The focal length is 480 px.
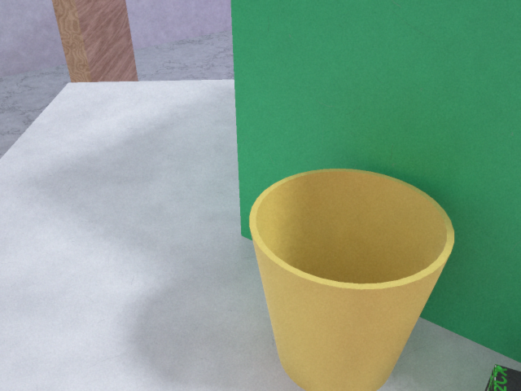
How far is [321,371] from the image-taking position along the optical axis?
0.227m

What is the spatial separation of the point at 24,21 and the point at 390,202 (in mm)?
3696

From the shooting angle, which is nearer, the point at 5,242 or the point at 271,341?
the point at 271,341

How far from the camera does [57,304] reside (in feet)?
0.984

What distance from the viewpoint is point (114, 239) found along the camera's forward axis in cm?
35.3

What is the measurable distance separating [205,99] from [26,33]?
3341 mm

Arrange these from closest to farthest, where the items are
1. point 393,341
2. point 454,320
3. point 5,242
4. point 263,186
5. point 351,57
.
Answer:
point 393,341 < point 351,57 < point 454,320 < point 263,186 < point 5,242

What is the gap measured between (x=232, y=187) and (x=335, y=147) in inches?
6.25

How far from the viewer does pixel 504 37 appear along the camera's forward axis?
0.194 metres

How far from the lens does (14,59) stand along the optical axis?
3376mm

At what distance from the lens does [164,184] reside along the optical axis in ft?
1.367

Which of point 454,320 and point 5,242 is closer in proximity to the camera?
point 454,320

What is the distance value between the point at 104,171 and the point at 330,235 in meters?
0.249

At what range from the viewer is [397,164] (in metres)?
0.249

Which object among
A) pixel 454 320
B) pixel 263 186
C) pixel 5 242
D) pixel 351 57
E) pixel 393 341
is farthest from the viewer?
pixel 5 242

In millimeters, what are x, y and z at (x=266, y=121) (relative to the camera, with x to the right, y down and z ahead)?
(4, -44, 290)

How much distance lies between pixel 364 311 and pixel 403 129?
0.096 meters

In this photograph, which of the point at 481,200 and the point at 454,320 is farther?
the point at 454,320

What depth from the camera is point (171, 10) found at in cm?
394.2

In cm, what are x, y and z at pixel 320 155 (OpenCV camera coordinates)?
(3.4, -2.3, 27.7)

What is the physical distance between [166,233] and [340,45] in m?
0.193

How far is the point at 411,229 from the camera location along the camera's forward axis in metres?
0.243

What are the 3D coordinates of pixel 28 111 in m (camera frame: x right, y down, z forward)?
(-1.375, -0.500, 2.865)
